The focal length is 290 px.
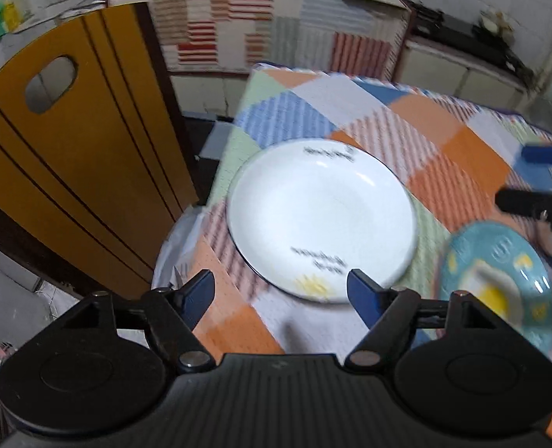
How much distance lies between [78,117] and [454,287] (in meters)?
0.516

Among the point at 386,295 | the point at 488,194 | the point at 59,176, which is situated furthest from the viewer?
the point at 488,194

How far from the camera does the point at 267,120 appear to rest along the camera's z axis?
0.419 metres

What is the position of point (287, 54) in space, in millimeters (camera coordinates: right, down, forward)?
(51, -753, 1134)

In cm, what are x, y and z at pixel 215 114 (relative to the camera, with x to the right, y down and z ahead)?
(-32.9, -59.4, 147.5)

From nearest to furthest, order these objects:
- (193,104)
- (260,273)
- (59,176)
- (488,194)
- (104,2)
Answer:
(260,273) → (59,176) → (488,194) → (104,2) → (193,104)

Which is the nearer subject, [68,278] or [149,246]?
[68,278]

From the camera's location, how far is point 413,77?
1125 millimetres

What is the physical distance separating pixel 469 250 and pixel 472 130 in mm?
305

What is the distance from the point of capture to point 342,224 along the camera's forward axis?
32.3 centimetres

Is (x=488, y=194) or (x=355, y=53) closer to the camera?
(x=488, y=194)

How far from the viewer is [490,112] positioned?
49.0 cm

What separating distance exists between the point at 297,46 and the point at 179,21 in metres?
0.554

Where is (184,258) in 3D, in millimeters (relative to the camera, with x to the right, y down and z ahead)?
(-198, 76, 609)

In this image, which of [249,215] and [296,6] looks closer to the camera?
[249,215]

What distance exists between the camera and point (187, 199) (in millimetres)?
640

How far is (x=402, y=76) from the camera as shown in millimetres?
1136

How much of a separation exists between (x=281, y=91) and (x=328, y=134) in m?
0.128

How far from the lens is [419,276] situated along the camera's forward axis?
0.978 feet

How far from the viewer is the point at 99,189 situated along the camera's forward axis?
0.384m

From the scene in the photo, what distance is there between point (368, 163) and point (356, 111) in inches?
5.87

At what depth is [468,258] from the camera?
28.0cm

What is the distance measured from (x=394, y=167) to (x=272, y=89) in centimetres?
24.5
